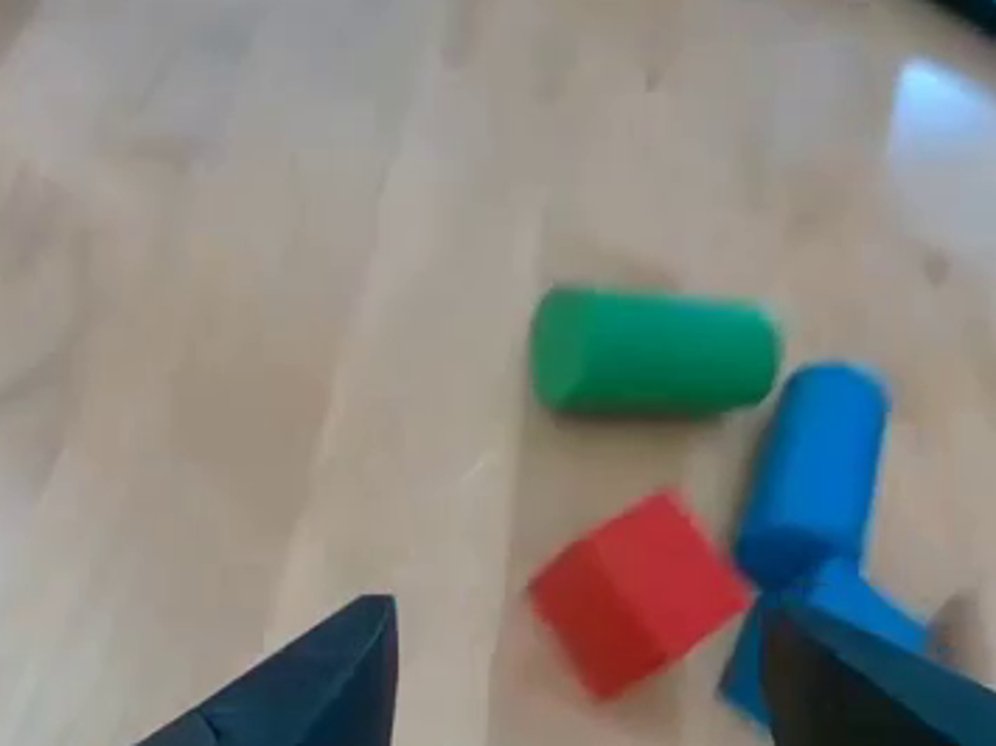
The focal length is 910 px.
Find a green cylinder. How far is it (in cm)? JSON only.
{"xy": [641, 354], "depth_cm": 22.1}
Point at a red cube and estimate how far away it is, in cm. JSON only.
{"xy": [641, 587], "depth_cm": 18.1}
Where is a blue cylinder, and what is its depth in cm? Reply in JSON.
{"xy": [803, 528], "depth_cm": 21.2}
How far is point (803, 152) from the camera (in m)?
0.349
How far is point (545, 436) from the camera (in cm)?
22.8
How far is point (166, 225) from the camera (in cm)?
21.0
